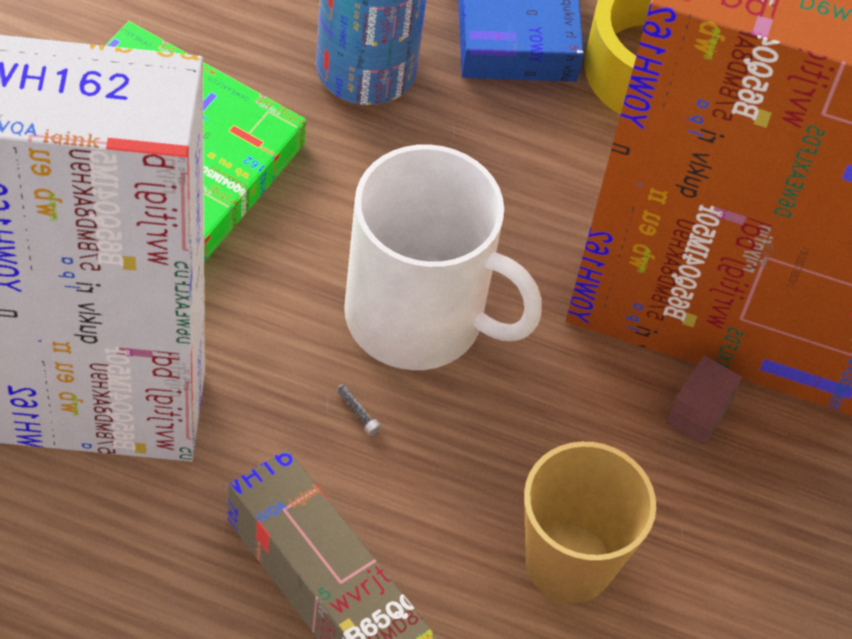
<question>I'd like the distance from the camera to the bolt at [359, 411]. Answer in metres. Round it. Use a full sentence.</question>
<answer>In this image, the depth of the bolt at [359, 411] is roughly 1.2 m.</answer>
<question>depth of the block at [704, 399]
Answer in metres. Round it. Use a full sentence.</question>
<answer>Relative to the camera, the block at [704, 399] sits at a depth of 1.2 m.</answer>
<question>Range to the cup at [584, 518]? Answer in metres. Round it. Use a full sentence.</question>
<answer>The z-distance from the camera to the cup at [584, 518] is 1.2 m.</answer>
<question>Find the distance between the mug at [429, 225] and the camera. Answer in metres. Round it. Use a full sentence.</question>
<answer>In this image, the depth of the mug at [429, 225] is roughly 1.2 m.</answer>
<question>Looking at this photo, would you say pixel [627, 67] is nearer to the camera than pixel [326, 568]?</question>
<answer>no</answer>
